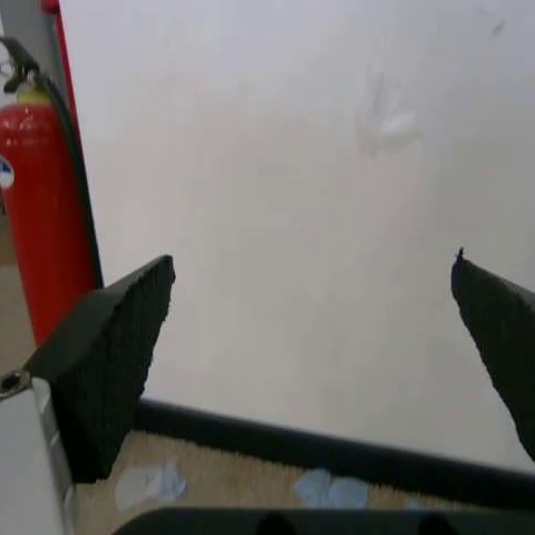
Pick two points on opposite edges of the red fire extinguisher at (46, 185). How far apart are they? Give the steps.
True size ≈ 12.2 cm
Edges: (3, 194), (83, 178)
Size in the image = √((83 - 3)² + (194 - 178)²) = 82 px
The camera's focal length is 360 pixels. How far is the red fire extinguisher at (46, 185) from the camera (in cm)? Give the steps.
Depth = focal length × true size / size in the image = 360 × 12.2 / 82 = 53.6 cm
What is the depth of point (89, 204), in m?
0.555
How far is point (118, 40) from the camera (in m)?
0.475
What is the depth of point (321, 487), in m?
0.519
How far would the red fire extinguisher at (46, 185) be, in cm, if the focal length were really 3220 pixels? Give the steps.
Depth = focal length × true size / size in the image = 3220 × 12.2 / 82 = 479.1 cm
